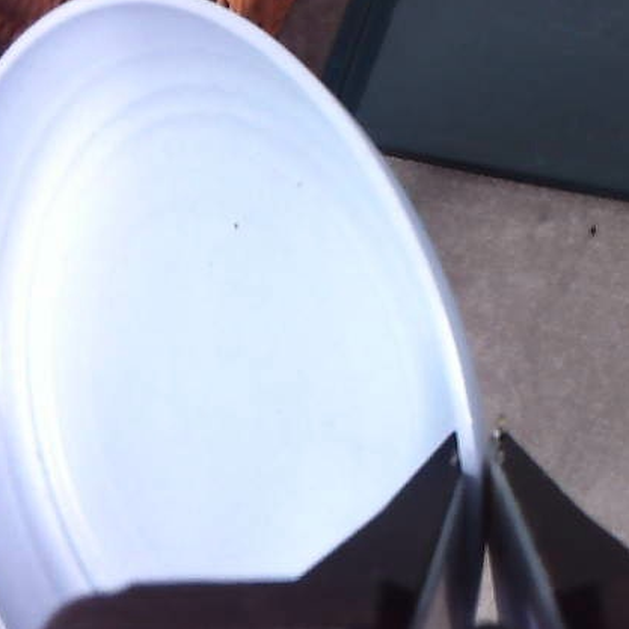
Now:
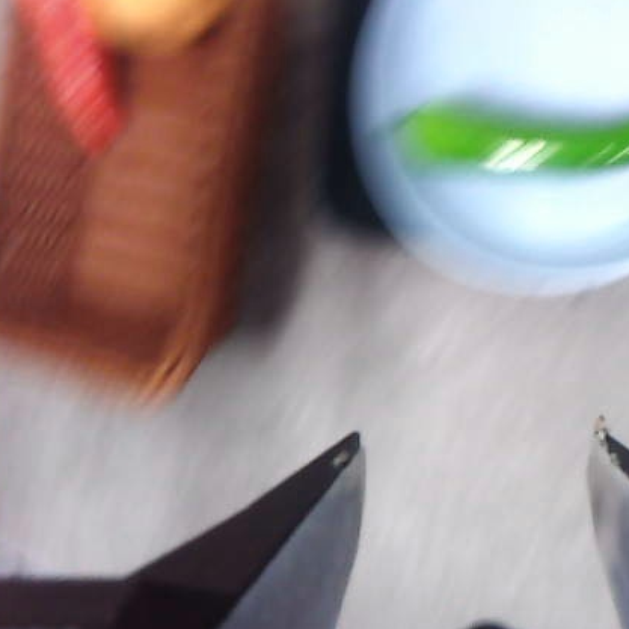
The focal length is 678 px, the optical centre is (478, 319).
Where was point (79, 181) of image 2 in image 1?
hidden
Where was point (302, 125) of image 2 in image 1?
[318, 31]
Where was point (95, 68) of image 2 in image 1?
out of view
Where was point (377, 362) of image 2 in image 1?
hidden
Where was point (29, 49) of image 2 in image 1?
out of view
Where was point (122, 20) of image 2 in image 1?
out of view
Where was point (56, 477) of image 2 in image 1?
out of view
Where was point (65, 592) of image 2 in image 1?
on the gripper
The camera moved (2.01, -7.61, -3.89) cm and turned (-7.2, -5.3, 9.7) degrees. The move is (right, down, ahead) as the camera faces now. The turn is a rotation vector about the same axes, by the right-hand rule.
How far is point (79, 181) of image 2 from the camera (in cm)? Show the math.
In image 1: hidden, so can't triangulate
Estimated depth ~ 45.0 cm
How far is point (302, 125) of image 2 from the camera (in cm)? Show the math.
In image 1: (318, 31)
Lens distortion: small
With the camera's turn undone = (318, 31) rotated by (7.2, 5.3, -9.7) degrees = (320, -40)
Disparity in y = -40 - 125 = -165 px
Pixels from centre = -40 - 319 = -359 px
Depth = (focal length * move down - pixels from centre * move ahead) / disparity = (678 * (-7.61) - (-359) * (-3.89)) / (-165) = (-5159.58 - 1396.51) / (-165) = -6556.09 / (-165) = 39.7 cm
